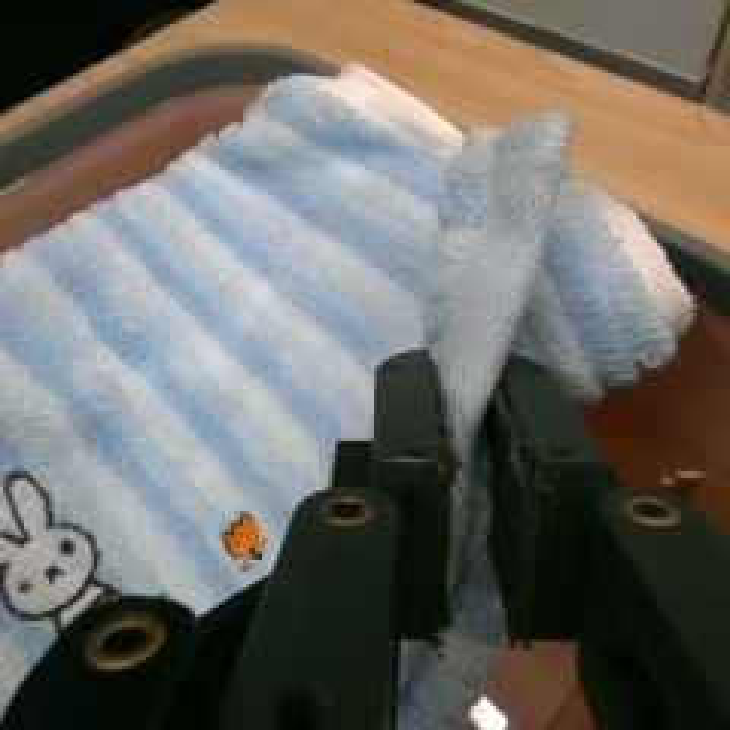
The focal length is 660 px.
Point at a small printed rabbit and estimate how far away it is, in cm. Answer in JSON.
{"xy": [44, 555], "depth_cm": 11.7}
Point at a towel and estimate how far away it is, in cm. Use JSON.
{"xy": [53, 448], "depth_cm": 12.5}
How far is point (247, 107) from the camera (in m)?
0.197
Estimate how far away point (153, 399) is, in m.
0.140
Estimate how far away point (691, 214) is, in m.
0.266
